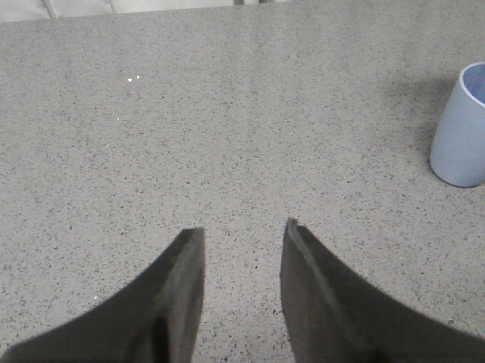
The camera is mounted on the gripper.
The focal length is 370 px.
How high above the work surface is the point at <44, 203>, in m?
0.000 m

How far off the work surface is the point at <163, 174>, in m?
0.000 m

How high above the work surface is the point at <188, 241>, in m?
0.209 m

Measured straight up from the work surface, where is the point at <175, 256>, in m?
0.215 m

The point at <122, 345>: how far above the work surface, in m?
0.238 m

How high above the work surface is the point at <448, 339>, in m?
0.238 m

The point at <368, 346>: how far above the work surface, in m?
0.239 m

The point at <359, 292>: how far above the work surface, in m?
0.227 m

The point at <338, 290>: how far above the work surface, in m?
0.227 m

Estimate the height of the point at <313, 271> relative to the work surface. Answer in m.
0.222 m

